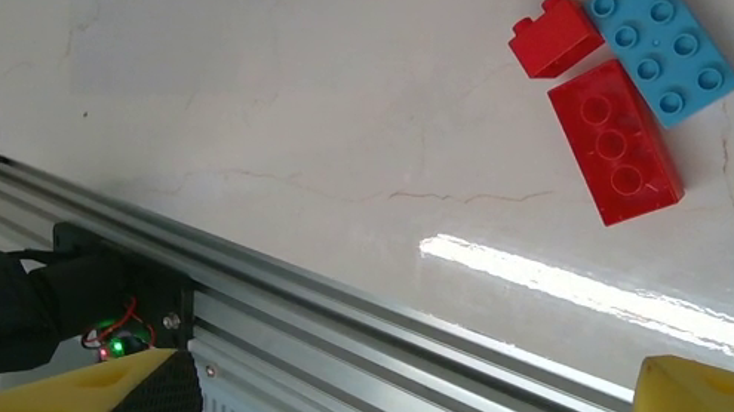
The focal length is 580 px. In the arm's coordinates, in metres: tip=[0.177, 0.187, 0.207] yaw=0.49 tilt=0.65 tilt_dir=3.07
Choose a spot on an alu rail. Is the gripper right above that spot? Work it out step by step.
Alu rail: at (304, 306)
Going straight down, the gripper lands at: (643, 202)
Offset right in the picture: about -0.216 m
Offset up in the picture: about -0.100 m
Picture right, in the arm's axes = (cos(yaw), sin(yaw)) = (cos(0.49), sin(0.49)) = (0.882, 0.471)
Picture up, in the arm's axes = (-sin(yaw), cos(yaw)) = (-0.471, 0.882)
Move = offset right * picture right + offset up * picture up = -0.216 * (0.882, 0.471) + (-0.100) * (-0.471, 0.882) = (-0.143, -0.190) m
Target = tip + move = (0.177, 0.187) + (-0.143, -0.190) = (0.034, -0.003) m
Distance to move = sqrt((-0.143)^2 + (-0.190)^2) = 0.238 m
Lined up (within 0.02 m)? 0.238 >= 0.02, so no
